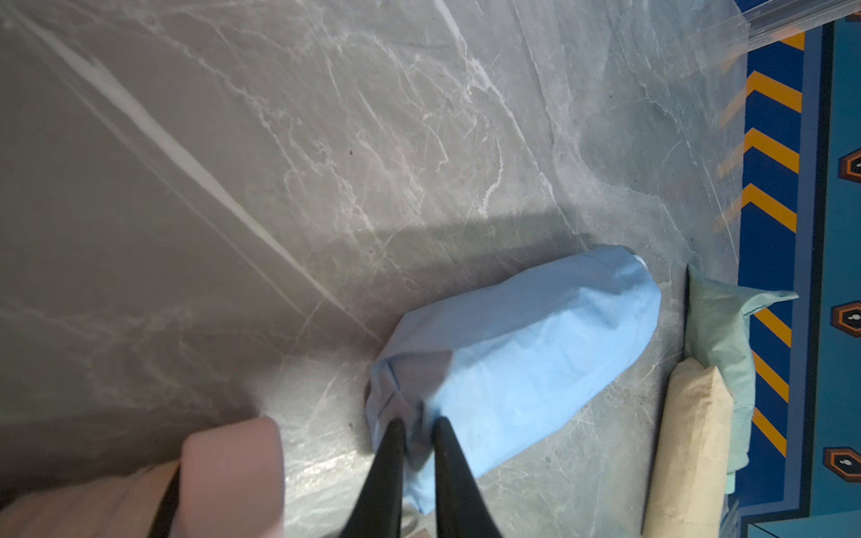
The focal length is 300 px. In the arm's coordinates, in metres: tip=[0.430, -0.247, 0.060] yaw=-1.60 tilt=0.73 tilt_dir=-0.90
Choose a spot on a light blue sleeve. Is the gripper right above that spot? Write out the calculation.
Light blue sleeve: at (497, 359)
Spot straight below the gripper: (421, 434)
Gap right in the picture ≈ 0.030 m
Gap up in the picture ≈ 0.018 m
Picture right, in the arm's axes = (cos(yaw), sin(yaw)) = (cos(-1.60), sin(-1.60)) = (-0.029, -1.000)
Picture up, in the arm's axes = (-sin(yaw), cos(yaw)) = (1.000, -0.029)
Move = gap right × picture right + gap up × picture up = 0.030 × (-0.029, -1.000) + 0.018 × (1.000, -0.029) = (0.017, -0.031) m
Target = tip + move = (0.430, -0.247) + (0.017, -0.031) = (0.447, -0.278) m
Distance to move = √(0.017² + (-0.031)²) = 0.035 m
Lined up (within 0.02 m)? 0.035 ≥ 0.02, so no
